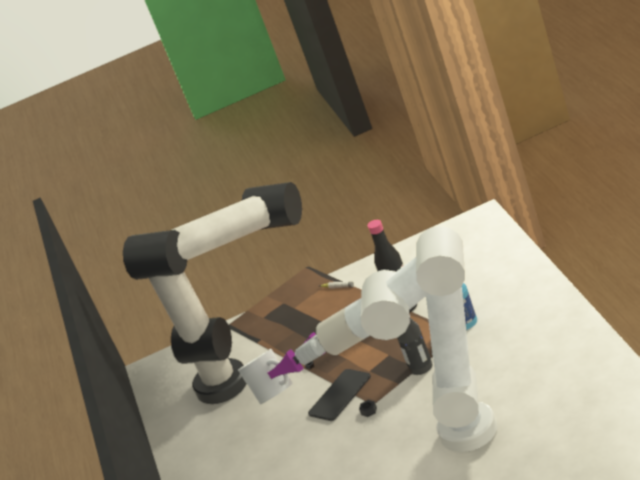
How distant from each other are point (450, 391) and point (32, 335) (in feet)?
10.022

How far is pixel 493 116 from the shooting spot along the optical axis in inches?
182.24

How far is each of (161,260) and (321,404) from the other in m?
0.454

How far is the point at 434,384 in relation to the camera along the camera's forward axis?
2824mm

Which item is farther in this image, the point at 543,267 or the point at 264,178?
the point at 264,178

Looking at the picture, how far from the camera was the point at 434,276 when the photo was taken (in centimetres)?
262.0

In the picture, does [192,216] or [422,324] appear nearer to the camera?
[422,324]

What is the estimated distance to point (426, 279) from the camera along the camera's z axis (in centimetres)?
262.4

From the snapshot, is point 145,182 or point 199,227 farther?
point 145,182

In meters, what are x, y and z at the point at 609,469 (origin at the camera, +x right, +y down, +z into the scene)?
(0.526, 0.417, 2.668)

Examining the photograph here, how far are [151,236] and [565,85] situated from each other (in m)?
3.098

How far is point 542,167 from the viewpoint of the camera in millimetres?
5327

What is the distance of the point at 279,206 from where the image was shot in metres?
3.138

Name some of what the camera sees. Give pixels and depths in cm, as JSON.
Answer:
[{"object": "nut", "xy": [368, 408], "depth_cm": 301.3}, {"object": "bottle", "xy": [415, 349], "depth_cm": 304.1}]

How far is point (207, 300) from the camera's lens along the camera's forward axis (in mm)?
5319

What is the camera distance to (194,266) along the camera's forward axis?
18.207 ft

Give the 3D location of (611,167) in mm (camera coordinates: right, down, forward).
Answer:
(1028, -256, 5178)

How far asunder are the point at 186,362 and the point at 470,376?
0.709m
